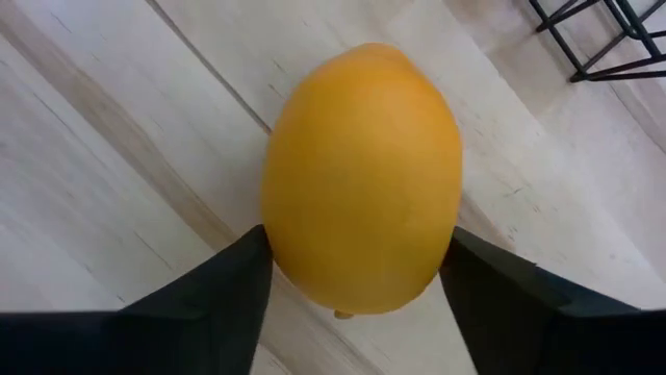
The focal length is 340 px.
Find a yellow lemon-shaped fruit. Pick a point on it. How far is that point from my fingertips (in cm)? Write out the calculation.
Where the fingertips would meet: at (364, 243), depth ≈ 10.9 cm
Yellow lemon-shaped fruit: at (360, 178), depth ≈ 7.8 cm
Forward = object depth - fingertip depth = 7.8 - 10.9 = -3.1 cm
Right of the fingertips ≈ -0.4 cm
Down from the fingertips ≈ -2.0 cm
Total distance = √(forward² + right² + down²) = √((-3.1)² + (-0.4)² + (-2.0)²) = 3.7 cm
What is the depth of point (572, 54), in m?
0.142
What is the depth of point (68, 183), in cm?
12.0
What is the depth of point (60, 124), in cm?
12.0
